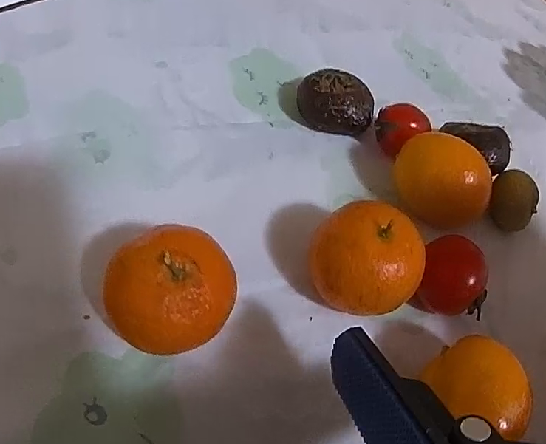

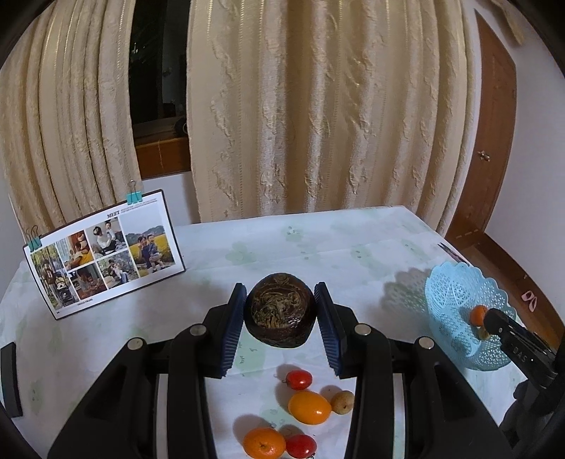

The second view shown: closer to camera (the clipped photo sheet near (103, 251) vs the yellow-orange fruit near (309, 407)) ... The yellow-orange fruit.
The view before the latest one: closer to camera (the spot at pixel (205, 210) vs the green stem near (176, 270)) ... The green stem near (176, 270).
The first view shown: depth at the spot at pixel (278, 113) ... 22 cm.
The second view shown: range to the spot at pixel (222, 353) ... 7 cm.
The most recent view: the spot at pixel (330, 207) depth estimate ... 77 cm.
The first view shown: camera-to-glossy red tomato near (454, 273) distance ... 15 cm.
